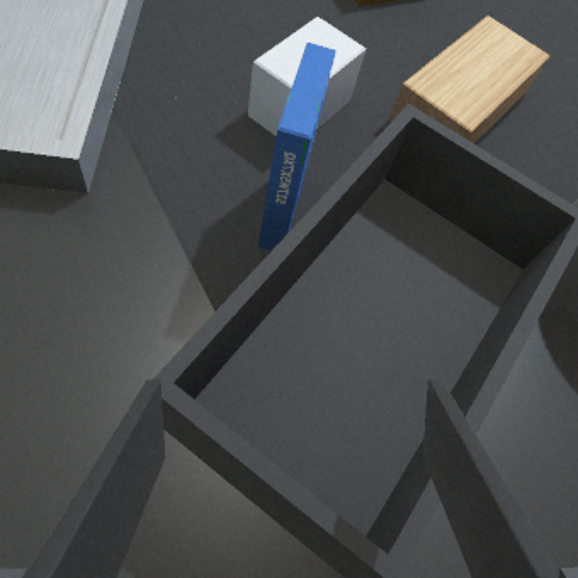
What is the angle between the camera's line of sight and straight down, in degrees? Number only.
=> 28
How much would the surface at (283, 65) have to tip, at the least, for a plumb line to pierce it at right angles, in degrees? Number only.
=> 0
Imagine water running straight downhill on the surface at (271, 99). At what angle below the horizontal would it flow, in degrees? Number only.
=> 90
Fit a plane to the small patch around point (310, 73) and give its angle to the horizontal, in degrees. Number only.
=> 0
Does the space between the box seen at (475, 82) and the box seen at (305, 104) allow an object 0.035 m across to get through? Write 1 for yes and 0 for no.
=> 1
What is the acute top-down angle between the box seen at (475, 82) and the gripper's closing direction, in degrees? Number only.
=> 48
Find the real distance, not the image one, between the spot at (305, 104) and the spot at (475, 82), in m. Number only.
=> 0.134
